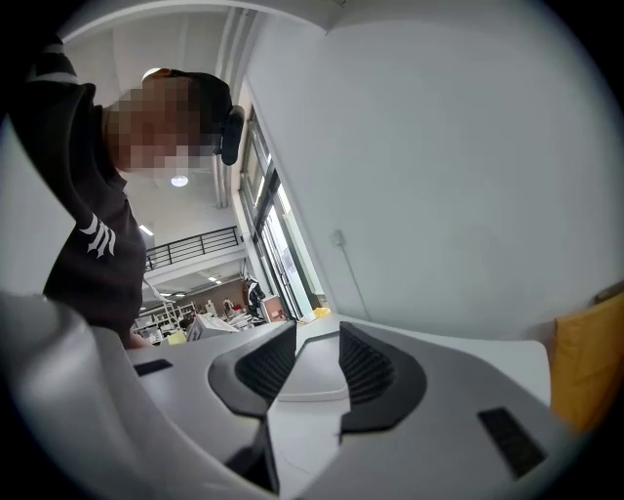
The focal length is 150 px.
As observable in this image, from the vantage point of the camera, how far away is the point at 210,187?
4752 millimetres

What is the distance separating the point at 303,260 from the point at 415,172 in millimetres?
1826

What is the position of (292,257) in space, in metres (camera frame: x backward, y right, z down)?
(-2.144, -0.335, 0.136)

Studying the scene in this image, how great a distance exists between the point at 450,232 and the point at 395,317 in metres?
0.495

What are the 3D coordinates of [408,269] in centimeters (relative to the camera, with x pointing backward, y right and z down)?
(-55.8, 39.2, 8.9)

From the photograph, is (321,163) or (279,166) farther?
(279,166)

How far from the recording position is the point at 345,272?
2.970 feet

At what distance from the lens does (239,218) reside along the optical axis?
4268mm

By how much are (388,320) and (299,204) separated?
3.311 ft

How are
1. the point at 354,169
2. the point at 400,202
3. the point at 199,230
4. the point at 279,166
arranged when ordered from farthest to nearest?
the point at 199,230
the point at 279,166
the point at 354,169
the point at 400,202

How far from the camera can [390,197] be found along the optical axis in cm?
54.2

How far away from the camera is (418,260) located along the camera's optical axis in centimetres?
51.0

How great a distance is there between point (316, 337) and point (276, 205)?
1.952m

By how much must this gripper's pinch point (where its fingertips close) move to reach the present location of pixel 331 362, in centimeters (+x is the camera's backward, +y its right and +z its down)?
(-35.6, 6.8, 37.5)

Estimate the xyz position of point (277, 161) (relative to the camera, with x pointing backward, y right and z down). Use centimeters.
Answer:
(-120.1, -34.9, -79.0)

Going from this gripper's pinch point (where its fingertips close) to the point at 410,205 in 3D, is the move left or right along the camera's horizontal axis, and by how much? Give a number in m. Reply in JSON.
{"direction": "right", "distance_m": 0.366}

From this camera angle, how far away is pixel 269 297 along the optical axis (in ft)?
11.685

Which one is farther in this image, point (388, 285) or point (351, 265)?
point (351, 265)

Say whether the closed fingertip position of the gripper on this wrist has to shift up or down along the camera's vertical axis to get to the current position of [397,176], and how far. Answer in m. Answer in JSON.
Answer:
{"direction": "up", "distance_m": 0.331}

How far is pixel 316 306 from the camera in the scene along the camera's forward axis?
2072 mm

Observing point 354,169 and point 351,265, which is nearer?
point 354,169

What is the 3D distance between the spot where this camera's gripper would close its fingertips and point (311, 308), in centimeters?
213.8

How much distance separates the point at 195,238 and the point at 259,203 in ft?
11.856

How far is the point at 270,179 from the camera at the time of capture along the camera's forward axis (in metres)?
1.997

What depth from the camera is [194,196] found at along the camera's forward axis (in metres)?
4.431

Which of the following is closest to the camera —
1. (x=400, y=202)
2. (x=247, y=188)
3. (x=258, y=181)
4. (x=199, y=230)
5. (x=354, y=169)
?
(x=400, y=202)

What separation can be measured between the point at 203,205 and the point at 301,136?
559.2 cm
